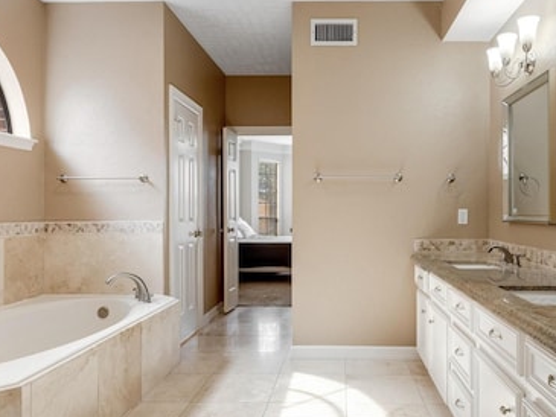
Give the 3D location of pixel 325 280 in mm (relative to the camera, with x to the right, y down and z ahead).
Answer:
(388, 574, 3427)

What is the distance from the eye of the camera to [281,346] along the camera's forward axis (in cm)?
381

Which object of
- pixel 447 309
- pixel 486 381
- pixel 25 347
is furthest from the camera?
pixel 25 347

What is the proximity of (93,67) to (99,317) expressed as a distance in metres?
1.94

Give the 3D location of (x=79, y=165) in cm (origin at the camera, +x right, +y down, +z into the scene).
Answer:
(-154, -34, 365)

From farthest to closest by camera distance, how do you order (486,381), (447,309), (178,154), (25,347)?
1. (178,154)
2. (25,347)
3. (447,309)
4. (486,381)

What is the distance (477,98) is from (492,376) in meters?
2.39

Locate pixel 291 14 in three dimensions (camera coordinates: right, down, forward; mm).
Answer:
(130, -1599, 3600)

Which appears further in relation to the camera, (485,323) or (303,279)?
(303,279)

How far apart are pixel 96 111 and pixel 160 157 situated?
0.63 m

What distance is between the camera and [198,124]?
4.38 metres

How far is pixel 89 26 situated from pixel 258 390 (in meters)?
3.08

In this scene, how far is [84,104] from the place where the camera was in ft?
11.9

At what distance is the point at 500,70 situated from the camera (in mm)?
2795

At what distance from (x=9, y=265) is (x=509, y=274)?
331cm

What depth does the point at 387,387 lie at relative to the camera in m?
2.84

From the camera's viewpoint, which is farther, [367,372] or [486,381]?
[367,372]

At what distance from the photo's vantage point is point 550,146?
2174mm

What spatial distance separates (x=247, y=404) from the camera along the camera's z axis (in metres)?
2.70

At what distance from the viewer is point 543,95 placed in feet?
7.61

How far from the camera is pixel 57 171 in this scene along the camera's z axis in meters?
3.67

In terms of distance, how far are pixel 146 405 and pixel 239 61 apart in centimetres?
353

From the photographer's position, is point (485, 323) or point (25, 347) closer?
point (485, 323)
